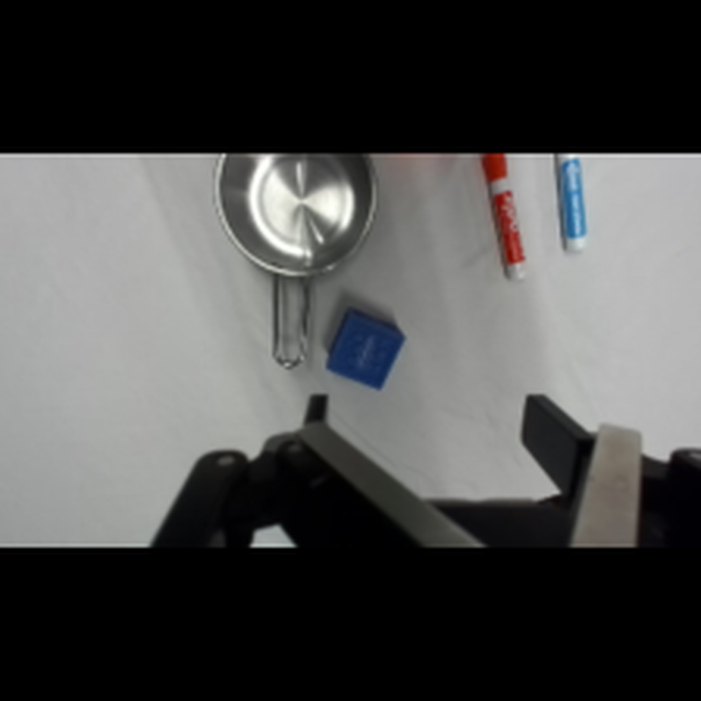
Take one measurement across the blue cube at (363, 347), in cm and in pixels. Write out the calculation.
Real span ≈ 5.5 cm
Opposite edges: (337, 337), (392, 359)
Span in pixels = √((392 − 337)² + (359 − 337)²) = 59 px
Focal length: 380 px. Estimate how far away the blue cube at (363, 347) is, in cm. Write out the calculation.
Depth = focal length × real span ÷ span in pixels = 380 × 5.5 ÷ 59 = 35.4 cm
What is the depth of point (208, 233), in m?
0.366
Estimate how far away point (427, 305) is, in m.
0.389
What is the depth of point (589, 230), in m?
0.376
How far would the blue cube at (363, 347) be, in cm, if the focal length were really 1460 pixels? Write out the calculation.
Depth = focal length × real span ÷ span in pixels = 1460 × 5.5 ÷ 59 = 136.1 cm
